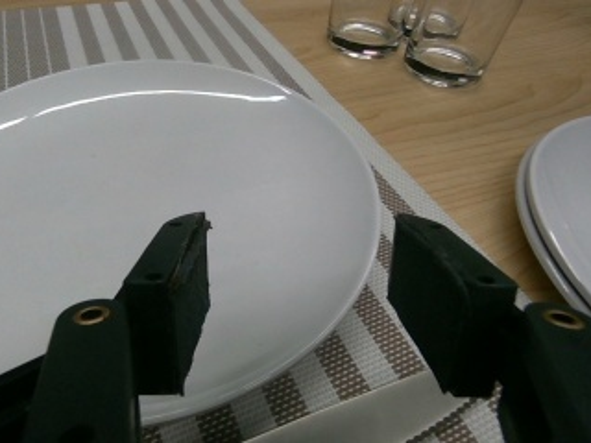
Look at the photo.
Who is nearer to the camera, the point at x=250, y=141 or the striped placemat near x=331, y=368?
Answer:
the striped placemat near x=331, y=368
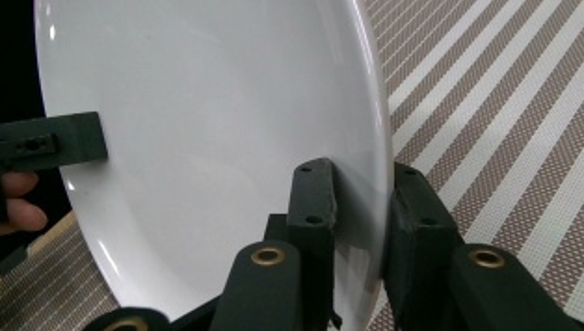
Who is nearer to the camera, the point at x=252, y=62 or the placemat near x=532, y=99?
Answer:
the point at x=252, y=62
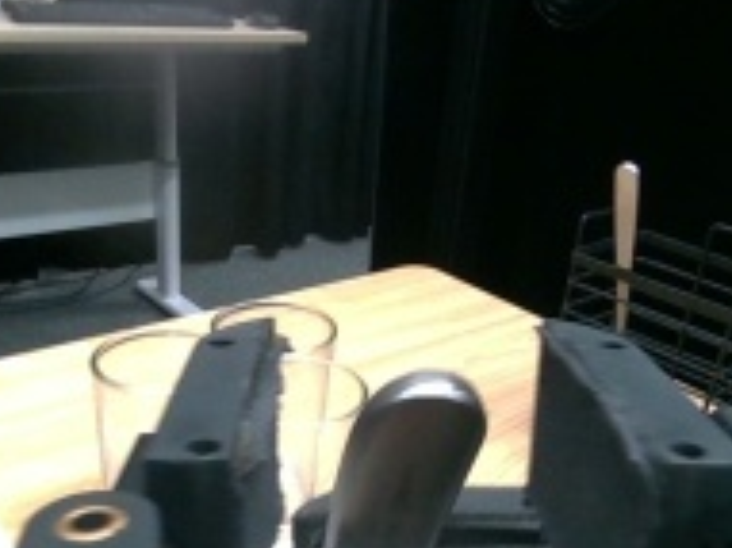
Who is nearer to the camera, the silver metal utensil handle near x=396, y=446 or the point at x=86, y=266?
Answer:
the silver metal utensil handle near x=396, y=446
